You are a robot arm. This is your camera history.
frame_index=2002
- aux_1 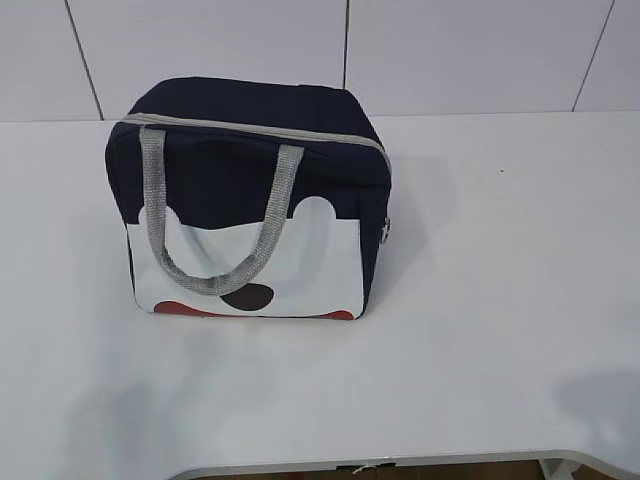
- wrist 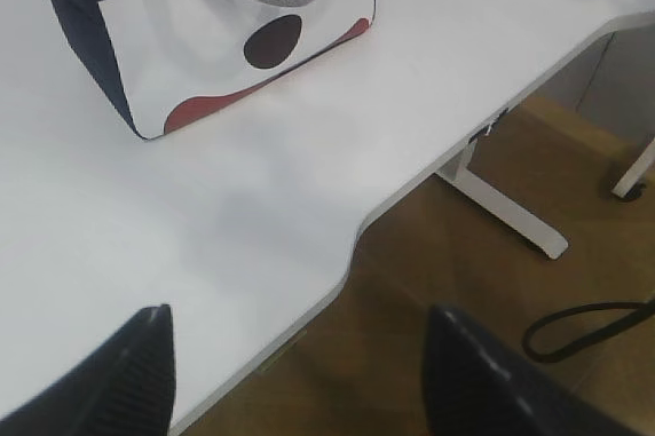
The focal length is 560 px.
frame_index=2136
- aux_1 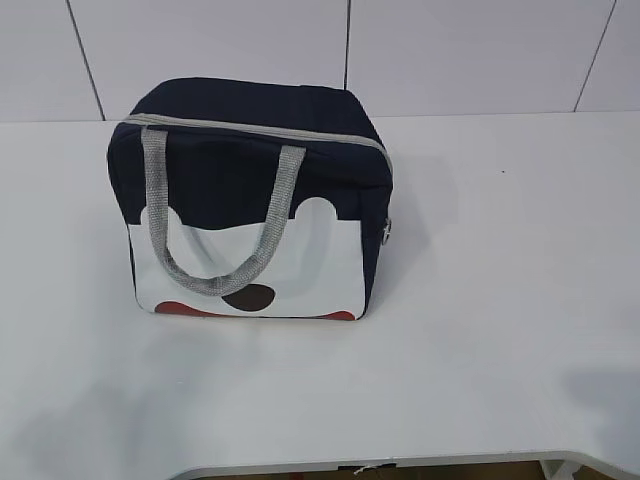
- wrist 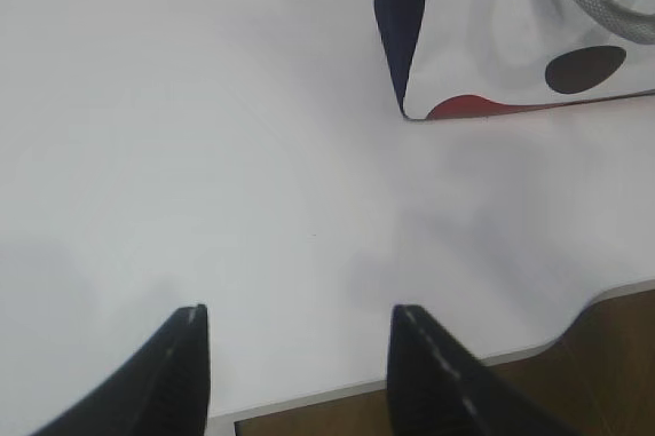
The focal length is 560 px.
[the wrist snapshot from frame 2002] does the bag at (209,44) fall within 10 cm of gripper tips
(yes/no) No.
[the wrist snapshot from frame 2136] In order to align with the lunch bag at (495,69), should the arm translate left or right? right
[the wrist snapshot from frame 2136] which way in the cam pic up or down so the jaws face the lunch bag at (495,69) up
